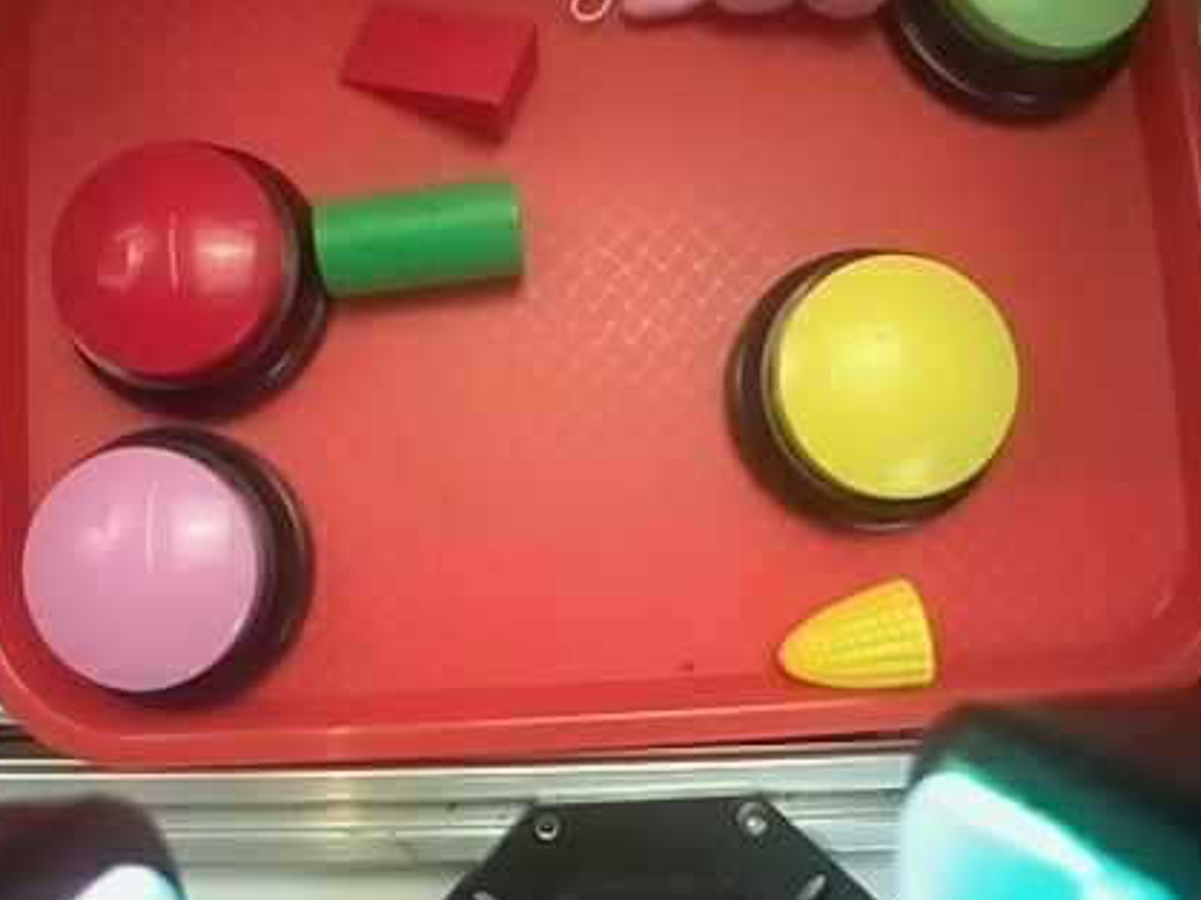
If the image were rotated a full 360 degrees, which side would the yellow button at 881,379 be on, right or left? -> Right.
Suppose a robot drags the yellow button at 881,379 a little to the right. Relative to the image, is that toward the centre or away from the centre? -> Away from the centre.
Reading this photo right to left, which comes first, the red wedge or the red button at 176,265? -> The red wedge.
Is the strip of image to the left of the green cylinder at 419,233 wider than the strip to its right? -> No.
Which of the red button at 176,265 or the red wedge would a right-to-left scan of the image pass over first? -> The red wedge.
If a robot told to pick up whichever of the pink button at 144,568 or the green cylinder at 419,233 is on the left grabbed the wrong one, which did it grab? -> The green cylinder.
